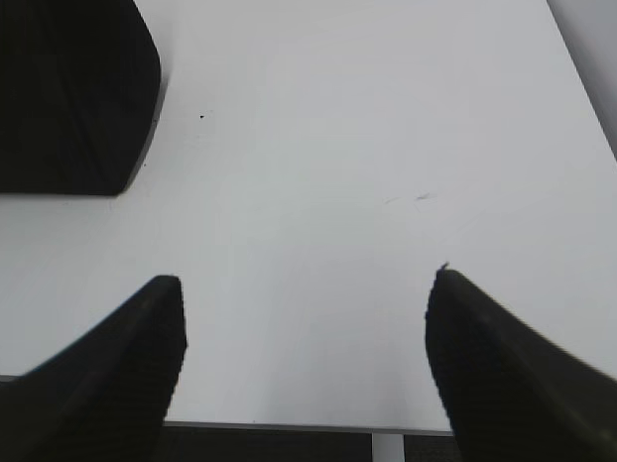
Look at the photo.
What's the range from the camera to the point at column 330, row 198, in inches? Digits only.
15.8
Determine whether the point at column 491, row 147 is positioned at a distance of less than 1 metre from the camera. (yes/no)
Yes.
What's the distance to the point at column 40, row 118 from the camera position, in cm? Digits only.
34.5
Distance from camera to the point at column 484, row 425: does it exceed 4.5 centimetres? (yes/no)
Yes.
